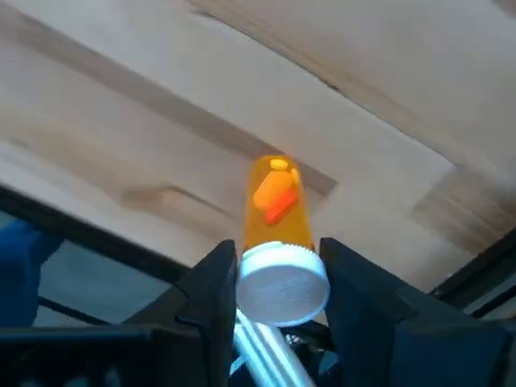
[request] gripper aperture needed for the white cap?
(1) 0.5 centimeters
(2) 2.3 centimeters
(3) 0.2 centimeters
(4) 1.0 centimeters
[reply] (2) 2.3 centimeters
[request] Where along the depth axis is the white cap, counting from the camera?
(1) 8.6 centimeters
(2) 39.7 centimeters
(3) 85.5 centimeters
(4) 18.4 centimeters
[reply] (1) 8.6 centimeters
